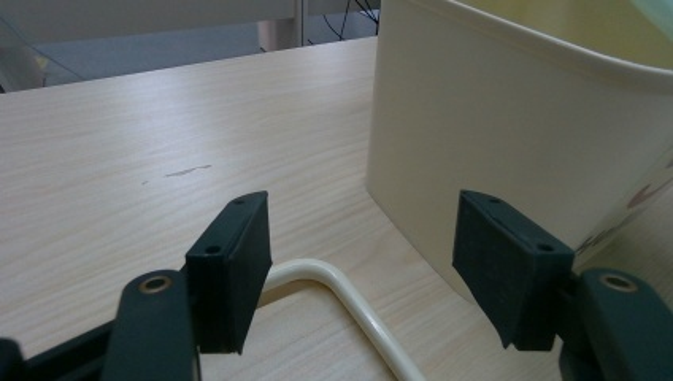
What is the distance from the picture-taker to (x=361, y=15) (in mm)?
2046

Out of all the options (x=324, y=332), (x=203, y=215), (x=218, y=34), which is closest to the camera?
(x=324, y=332)

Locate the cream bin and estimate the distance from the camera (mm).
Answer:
(508, 135), 141 mm

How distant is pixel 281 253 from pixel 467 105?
0.138 meters

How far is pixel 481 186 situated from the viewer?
0.537 feet

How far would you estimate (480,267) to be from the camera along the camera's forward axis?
0.090 metres

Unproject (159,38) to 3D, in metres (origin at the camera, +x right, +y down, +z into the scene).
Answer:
(-1.104, -0.955, 2.143)

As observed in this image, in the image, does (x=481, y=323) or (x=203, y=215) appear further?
(x=203, y=215)

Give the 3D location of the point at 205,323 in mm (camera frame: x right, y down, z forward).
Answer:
(-26, 27, 69)

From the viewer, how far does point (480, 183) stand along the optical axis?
0.537 feet

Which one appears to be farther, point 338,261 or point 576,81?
point 338,261

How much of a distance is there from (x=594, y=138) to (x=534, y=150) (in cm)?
2.0

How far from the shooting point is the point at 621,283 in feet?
0.209

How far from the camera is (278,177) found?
0.274 metres

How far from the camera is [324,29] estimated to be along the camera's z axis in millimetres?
2199

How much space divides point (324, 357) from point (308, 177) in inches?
5.55

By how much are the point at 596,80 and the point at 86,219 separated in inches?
11.12

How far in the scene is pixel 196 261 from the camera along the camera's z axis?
6.7cm
